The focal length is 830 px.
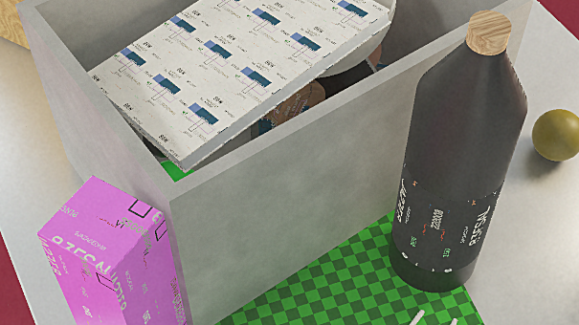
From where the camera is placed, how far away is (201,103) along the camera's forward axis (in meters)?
0.707

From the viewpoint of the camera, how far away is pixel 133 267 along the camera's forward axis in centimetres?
61.8

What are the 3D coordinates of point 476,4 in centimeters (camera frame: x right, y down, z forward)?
(18.0, -15.3, 79.3)

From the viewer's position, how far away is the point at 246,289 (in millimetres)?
775

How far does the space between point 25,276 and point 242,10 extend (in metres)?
0.333

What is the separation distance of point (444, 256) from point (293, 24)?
0.825 feet

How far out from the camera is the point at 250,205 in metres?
0.678

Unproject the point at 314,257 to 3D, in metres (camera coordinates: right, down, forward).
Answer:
(0.025, 0.094, 0.821)

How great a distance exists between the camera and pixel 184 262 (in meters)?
0.674

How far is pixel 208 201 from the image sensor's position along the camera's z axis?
25.02 inches

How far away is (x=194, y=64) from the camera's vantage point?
0.742 m

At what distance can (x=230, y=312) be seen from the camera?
78.7 centimetres

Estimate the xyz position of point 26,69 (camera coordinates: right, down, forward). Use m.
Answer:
(-0.309, -0.110, 0.989)

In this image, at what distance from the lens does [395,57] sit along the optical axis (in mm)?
960
